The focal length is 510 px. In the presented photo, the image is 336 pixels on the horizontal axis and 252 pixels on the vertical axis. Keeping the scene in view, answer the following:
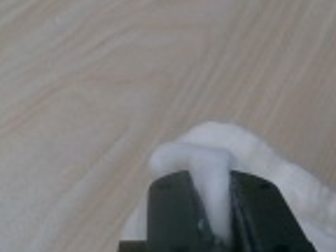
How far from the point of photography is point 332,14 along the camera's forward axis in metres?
0.268

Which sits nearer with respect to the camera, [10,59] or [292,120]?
[10,59]

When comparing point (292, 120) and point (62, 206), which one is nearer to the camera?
point (62, 206)

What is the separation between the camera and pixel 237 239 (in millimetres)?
86

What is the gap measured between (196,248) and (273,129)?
136mm

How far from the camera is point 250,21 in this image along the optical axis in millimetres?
242

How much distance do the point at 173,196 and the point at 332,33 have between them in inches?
7.68

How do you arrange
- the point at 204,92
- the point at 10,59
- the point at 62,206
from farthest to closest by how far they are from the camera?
the point at 204,92, the point at 10,59, the point at 62,206

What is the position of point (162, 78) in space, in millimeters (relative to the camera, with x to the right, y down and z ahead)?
(-2, -18, 202)

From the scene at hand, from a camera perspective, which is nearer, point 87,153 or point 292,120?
point 87,153

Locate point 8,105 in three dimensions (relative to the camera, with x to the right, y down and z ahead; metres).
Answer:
(-0.054, -0.006, 0.171)

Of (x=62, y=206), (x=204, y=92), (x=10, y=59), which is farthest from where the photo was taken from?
(x=204, y=92)

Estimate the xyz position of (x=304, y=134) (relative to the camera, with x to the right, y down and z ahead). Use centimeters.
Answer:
(5.6, 0.4, 21.0)

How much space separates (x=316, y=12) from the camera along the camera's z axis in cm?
26.4

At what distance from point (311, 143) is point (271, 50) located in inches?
1.98

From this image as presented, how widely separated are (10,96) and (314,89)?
131 mm

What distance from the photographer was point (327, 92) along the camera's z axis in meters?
0.231

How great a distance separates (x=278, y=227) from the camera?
3.22 inches

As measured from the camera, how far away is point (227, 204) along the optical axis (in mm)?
94

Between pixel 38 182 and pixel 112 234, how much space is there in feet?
0.093

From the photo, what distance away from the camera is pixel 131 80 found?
19.6 centimetres

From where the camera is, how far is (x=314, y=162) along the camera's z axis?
0.665 feet

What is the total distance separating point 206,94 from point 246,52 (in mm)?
36
